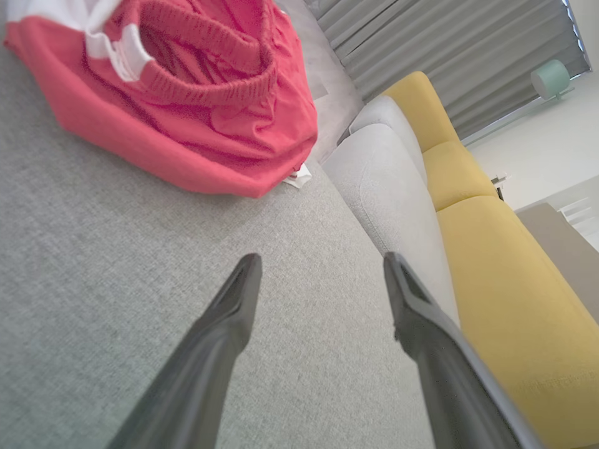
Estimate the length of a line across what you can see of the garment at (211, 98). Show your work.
Actual size ≈ 13.7 cm
Endpoints: (47, 98), (311, 98)
Size in pixels = 311 - 47 = 264 px
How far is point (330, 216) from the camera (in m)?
0.341
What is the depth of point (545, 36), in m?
2.888
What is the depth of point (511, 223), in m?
1.298
